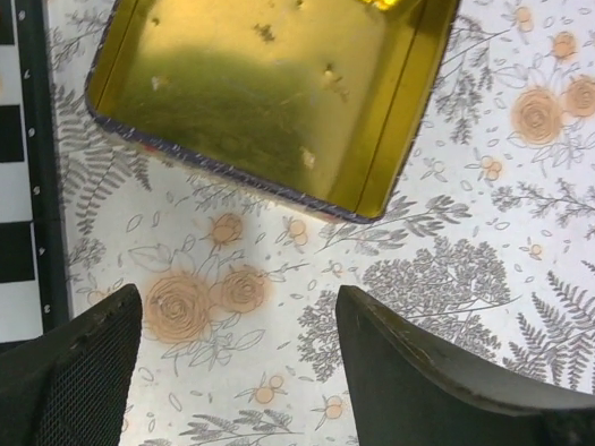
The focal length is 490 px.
Find the depth of the point at (x=126, y=312). Answer in centimeters. Digits only.
Answer: 12.2
Find the depth of the point at (x=448, y=439). Answer in centimeters. Digits only.
Answer: 7.1
Find the depth of the point at (x=483, y=8). Answer in centimeters. Digits only.
Answer: 35.3
Find the depth of the point at (x=449, y=255). Answer in centimeters. Digits only.
Answer: 34.2
Find the depth of the point at (x=85, y=431). Answer in centimeters. Digits only.
Answer: 9.1
Find the depth of the point at (x=115, y=16). Answer in centimeters. Digits only.
Answer: 23.3
What's the straight distance from the point at (x=449, y=255) over to the point at (x=126, y=312)? Answer in centimeters. Digits only.
Answer: 26.3
